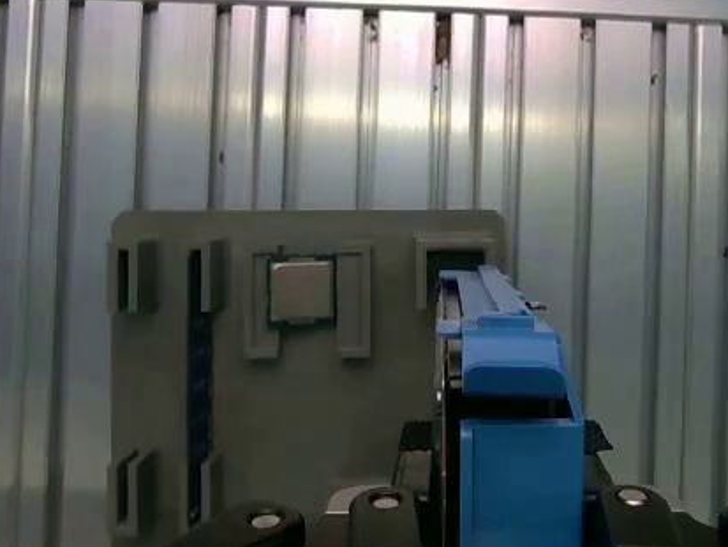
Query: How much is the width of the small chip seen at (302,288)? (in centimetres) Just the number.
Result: 3.2
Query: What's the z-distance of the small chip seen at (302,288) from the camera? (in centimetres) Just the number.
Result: 36.0
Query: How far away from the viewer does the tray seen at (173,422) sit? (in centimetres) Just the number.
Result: 36.1
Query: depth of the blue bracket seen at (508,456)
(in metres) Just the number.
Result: 0.117
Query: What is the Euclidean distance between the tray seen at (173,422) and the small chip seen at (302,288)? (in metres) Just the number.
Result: 0.098
